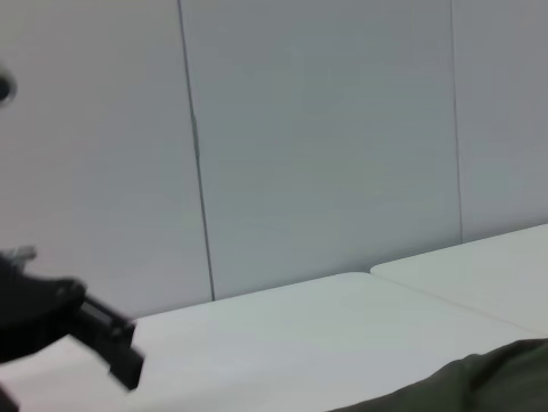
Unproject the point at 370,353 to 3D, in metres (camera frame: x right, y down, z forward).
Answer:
(0.089, 0.137, 0.641)

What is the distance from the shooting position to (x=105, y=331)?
1.591 ft

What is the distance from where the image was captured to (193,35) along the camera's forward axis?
0.823 metres

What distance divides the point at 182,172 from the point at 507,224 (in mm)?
525

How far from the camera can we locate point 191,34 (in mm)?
821

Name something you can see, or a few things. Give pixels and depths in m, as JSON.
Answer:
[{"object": "fabric", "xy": [497, 409], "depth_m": 0.490}]

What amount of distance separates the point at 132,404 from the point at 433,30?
0.646 m

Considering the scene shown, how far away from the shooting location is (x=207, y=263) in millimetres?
865

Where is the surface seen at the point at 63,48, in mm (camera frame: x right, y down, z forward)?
(-232, -174, 769)

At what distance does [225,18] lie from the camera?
0.835 m

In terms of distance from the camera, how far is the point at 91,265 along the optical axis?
810 mm

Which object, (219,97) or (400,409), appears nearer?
(400,409)

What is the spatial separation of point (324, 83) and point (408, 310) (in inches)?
12.70

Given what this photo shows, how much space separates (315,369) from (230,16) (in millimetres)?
443

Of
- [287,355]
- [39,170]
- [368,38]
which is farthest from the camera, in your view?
[368,38]

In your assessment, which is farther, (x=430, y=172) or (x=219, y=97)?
(x=430, y=172)

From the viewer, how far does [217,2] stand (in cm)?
82.8

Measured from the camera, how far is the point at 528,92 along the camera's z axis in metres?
1.036
